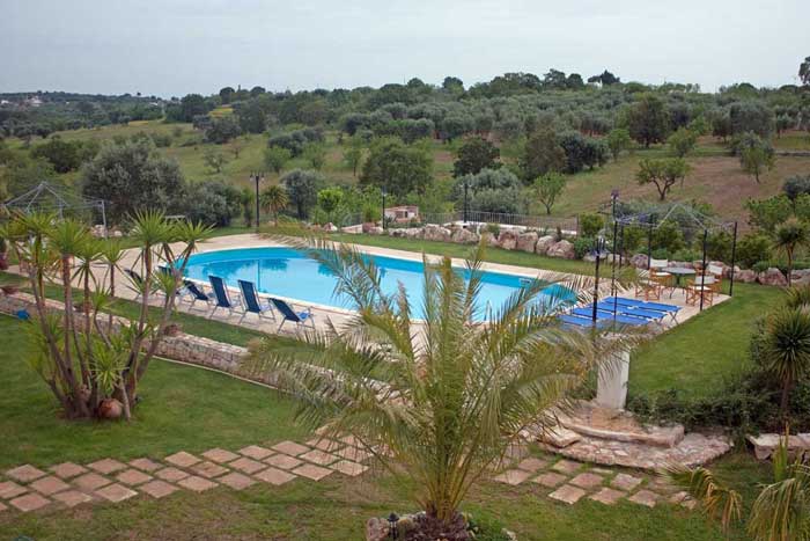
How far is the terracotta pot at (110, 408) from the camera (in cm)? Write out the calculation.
Opposite edges: (98, 408), (123, 408)
Real span ≈ 27.0 cm
Apparent span = 123 - 98 = 25 px
Focal length ≈ 740 px
Distance from the camera = focal length · real span / apparent span = 740 · 27.0 / 25 = 799.2 cm
